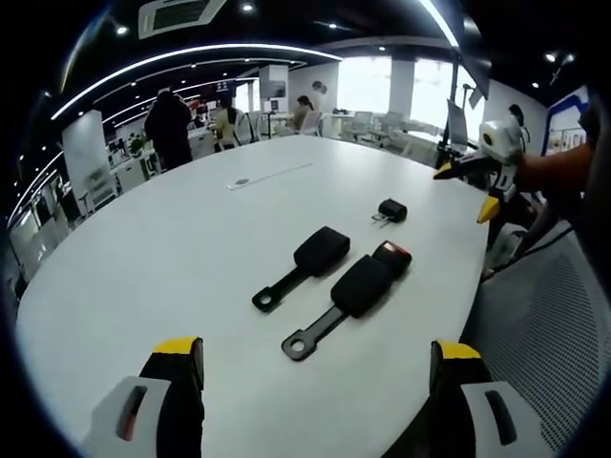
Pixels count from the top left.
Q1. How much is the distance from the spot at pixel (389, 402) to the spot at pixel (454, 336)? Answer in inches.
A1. 4.7 in

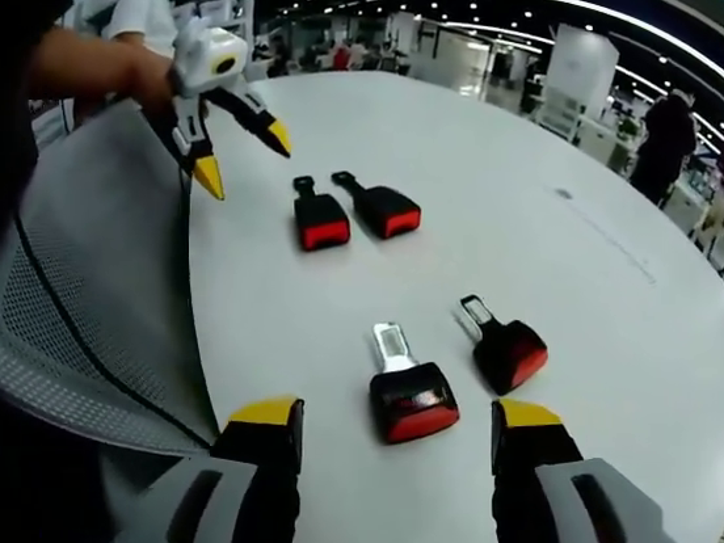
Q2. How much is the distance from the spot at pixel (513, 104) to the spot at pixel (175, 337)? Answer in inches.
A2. 216.5 in

